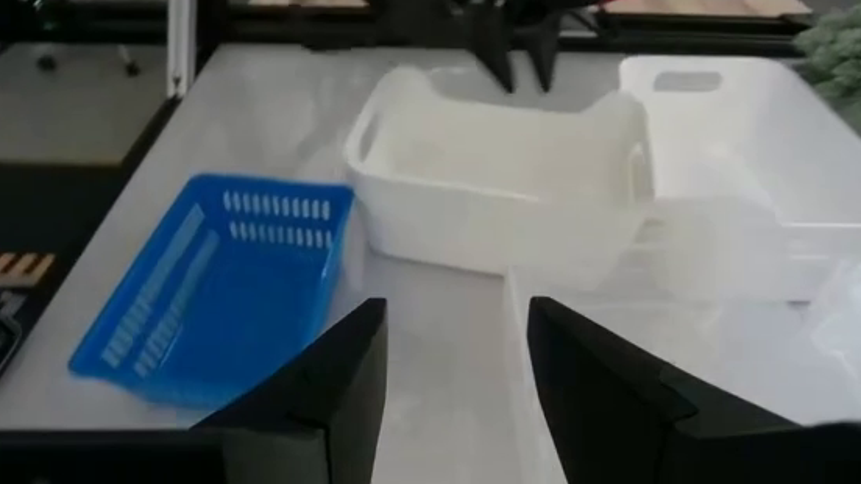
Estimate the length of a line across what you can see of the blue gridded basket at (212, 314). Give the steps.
Actual span ~ 15.6 cm
Edges: (158, 400), (301, 184)
Span in pixels = sqrt((301 - 158)**2 + (400 - 184)**2) = 259 px
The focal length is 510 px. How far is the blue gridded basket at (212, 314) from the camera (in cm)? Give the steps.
Depth = focal length * actual span / span in pixels = 510 * 15.6 / 259 = 30.7 cm
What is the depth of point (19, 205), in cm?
184.3
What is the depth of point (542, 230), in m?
0.303
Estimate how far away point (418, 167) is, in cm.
43.8
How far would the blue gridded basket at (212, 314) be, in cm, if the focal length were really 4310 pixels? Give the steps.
Depth = focal length * actual span / span in pixels = 4310 * 15.6 / 259 = 259.6 cm
